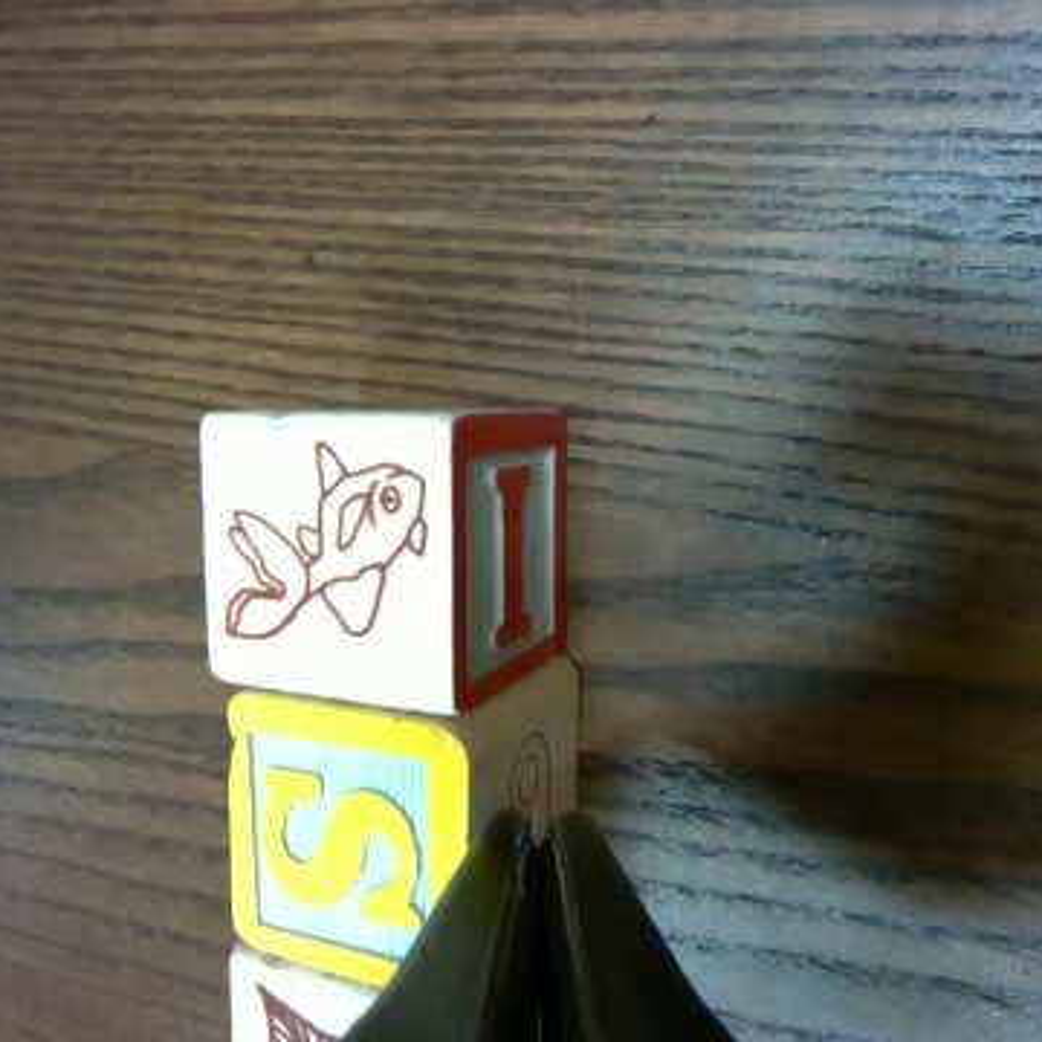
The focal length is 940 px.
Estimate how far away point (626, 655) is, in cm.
11.5
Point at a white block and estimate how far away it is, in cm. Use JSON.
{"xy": [290, 994], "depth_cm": 10.2}
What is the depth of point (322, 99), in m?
0.123
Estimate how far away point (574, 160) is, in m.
0.111
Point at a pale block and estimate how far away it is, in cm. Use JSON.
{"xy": [386, 536], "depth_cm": 9.1}
